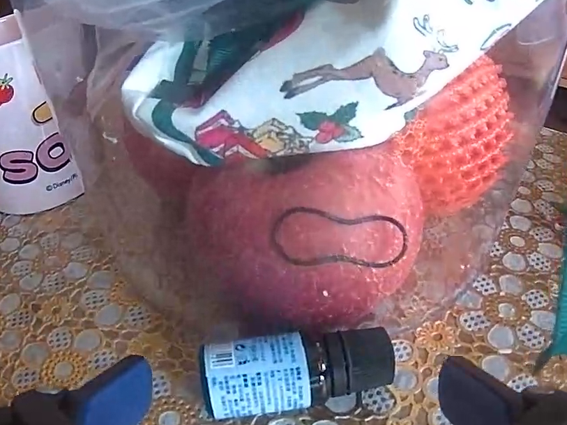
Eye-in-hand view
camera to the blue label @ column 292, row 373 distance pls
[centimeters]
15.0 centimeters
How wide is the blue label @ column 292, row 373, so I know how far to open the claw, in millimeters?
30 millimeters
